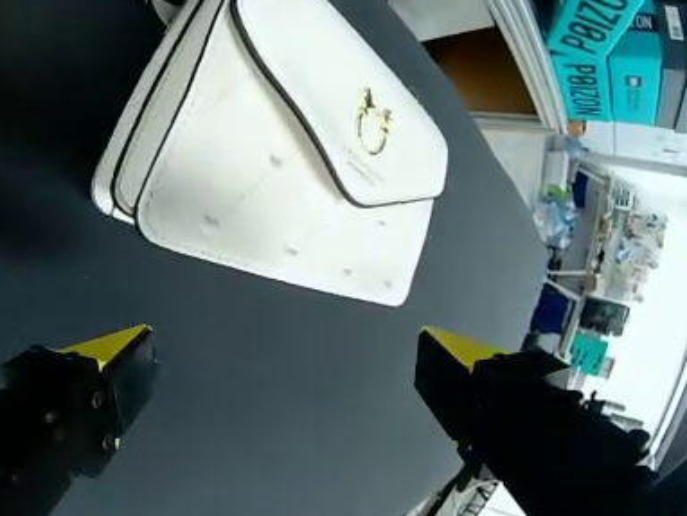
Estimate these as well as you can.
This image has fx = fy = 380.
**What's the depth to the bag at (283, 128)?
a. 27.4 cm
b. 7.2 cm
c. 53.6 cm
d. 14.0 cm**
d. 14.0 cm

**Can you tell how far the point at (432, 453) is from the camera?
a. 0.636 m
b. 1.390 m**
a. 0.636 m

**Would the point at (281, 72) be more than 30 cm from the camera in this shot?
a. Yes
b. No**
b. No

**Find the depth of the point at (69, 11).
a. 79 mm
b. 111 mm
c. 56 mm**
b. 111 mm

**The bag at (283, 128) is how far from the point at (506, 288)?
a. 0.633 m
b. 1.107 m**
a. 0.633 m

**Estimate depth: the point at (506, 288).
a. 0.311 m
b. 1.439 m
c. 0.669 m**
c. 0.669 m

